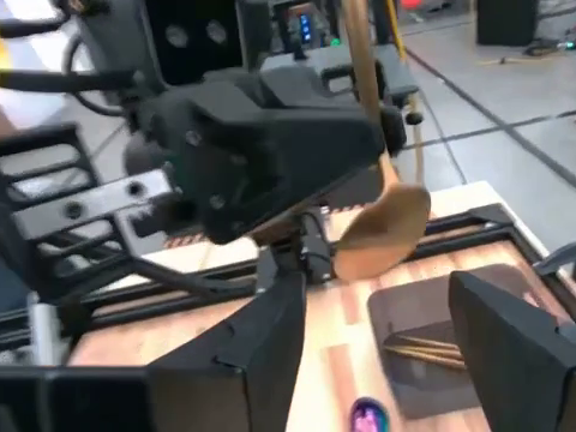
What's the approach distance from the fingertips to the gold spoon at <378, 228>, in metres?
around 0.022m
